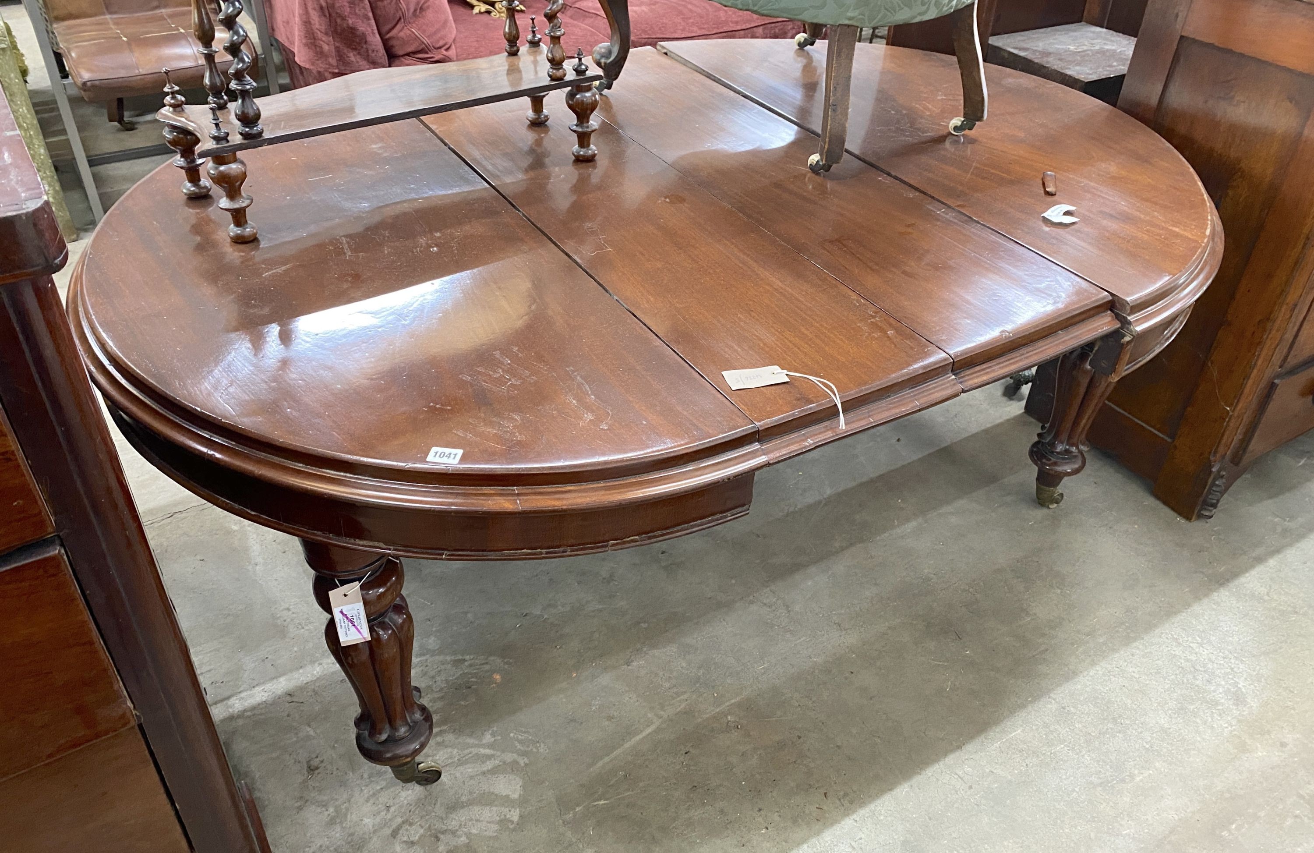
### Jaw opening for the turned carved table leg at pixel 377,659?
0.11 metres

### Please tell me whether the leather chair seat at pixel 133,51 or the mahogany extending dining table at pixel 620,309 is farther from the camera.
The leather chair seat

